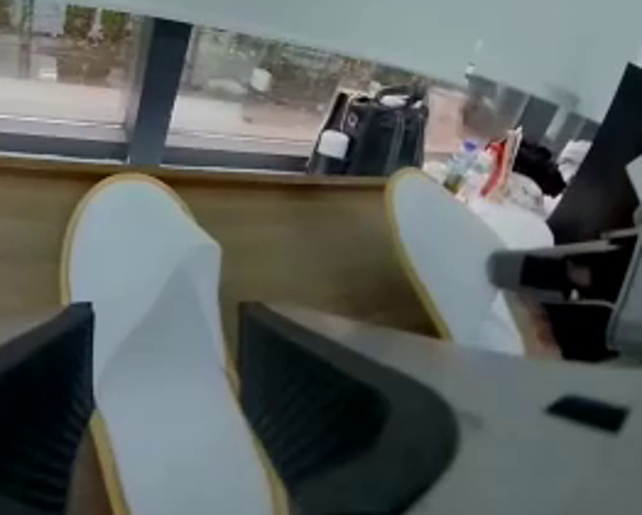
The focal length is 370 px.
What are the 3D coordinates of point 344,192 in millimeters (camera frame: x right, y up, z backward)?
(28, 72, -438)

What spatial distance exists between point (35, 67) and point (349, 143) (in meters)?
0.792

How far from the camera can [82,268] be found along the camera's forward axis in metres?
0.194

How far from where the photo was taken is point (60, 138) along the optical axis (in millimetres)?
621

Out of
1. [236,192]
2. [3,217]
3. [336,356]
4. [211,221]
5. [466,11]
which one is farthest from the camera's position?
[466,11]

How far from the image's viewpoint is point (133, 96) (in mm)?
648

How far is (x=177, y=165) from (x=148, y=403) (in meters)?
0.767

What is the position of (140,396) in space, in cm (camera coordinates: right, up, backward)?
(-7.9, -7.1, -17.0)

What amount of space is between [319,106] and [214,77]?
39.8 centimetres

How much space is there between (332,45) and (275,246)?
0.563m

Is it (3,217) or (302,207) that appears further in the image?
(302,207)

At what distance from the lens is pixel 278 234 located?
0.345 meters

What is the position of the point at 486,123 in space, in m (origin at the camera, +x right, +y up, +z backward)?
(0.799, 0.559, -1.739)

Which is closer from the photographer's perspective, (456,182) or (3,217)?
(3,217)

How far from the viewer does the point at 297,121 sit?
44.88 inches

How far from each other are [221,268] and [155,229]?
3.23 inches

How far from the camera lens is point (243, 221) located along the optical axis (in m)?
0.333

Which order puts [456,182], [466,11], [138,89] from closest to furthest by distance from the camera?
[456,182] → [138,89] → [466,11]

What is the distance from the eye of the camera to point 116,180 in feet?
0.864

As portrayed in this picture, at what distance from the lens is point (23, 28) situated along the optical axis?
530 mm

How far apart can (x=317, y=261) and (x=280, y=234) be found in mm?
40

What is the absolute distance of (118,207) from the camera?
9.04 inches
